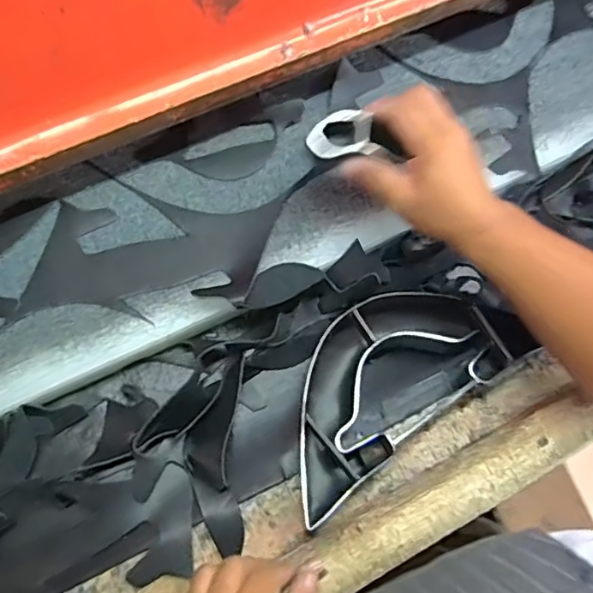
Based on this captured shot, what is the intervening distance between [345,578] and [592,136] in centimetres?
47.2

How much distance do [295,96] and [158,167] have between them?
14.8 centimetres

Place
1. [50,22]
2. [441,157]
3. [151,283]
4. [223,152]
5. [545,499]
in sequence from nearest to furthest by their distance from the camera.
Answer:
1. [50,22]
2. [441,157]
3. [151,283]
4. [223,152]
5. [545,499]

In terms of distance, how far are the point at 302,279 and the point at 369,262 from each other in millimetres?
64

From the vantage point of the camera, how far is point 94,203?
48.5cm

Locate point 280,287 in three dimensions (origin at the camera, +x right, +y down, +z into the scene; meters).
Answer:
(-0.014, -0.007, 0.488)

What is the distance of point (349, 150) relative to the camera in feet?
1.433

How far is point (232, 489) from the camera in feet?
1.461

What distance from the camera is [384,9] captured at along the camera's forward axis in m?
0.509

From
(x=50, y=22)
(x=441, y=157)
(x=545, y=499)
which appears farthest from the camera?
(x=545, y=499)

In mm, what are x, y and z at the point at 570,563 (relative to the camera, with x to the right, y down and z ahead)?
(115, 113, 246)

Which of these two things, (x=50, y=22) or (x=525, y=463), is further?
(x=525, y=463)

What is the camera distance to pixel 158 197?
494 millimetres

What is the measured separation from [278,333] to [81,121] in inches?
9.09

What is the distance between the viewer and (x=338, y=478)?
1.503 ft

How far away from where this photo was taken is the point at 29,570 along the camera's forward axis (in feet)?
1.333

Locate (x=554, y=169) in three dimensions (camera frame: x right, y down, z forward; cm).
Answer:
(24.5, -12.1, 56.2)

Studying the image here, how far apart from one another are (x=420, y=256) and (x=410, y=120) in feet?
0.494

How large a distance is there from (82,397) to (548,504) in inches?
51.68

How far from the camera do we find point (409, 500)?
0.435 m

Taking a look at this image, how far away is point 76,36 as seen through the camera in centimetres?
37.3

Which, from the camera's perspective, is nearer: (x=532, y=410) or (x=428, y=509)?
(x=428, y=509)

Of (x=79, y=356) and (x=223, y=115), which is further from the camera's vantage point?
(x=223, y=115)
